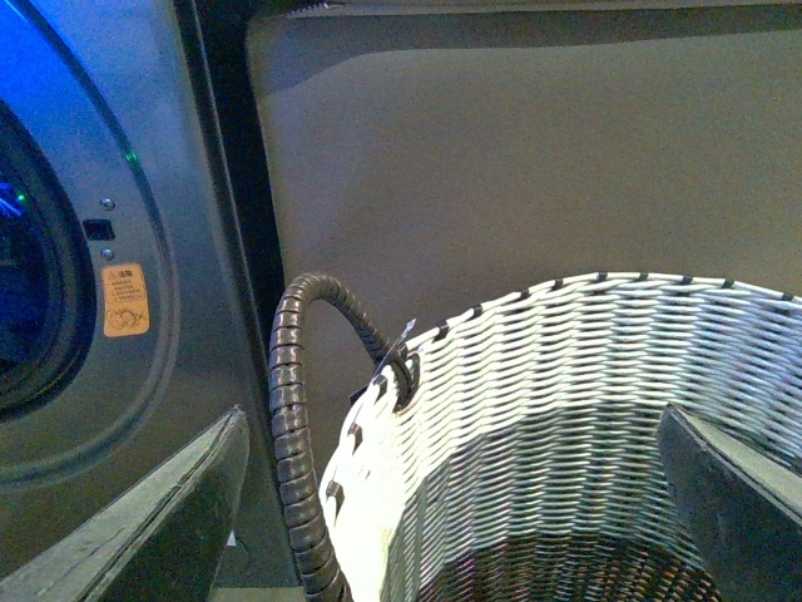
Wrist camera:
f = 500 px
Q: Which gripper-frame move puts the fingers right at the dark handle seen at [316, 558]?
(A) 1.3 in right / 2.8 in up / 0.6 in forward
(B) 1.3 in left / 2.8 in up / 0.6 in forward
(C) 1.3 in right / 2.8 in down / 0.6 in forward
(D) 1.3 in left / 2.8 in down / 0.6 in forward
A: (D)
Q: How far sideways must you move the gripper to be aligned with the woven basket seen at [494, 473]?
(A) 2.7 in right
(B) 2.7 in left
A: (A)
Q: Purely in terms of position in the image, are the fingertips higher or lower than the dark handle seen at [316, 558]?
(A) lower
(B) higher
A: (B)
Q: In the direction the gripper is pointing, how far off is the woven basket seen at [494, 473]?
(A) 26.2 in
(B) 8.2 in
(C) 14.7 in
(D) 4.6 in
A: (B)
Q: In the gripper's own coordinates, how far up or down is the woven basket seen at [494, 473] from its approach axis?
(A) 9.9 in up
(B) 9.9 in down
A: (B)
